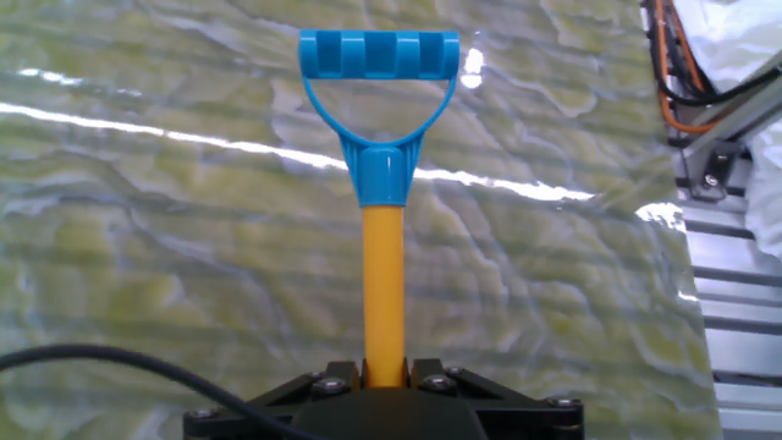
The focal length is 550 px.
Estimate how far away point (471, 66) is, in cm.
46.3
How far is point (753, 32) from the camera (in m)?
0.498
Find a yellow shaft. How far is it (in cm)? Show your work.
Pixel: (384, 249)
Opposite edges: (364, 296), (403, 296)
Size in the image = 403 - 364 = 39 px
Actual size ≈ 1.1 cm
Distance from the camera = focal length * actual size / size in the image = 550 * 1.1 / 39 = 15.5 cm
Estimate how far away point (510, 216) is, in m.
0.412
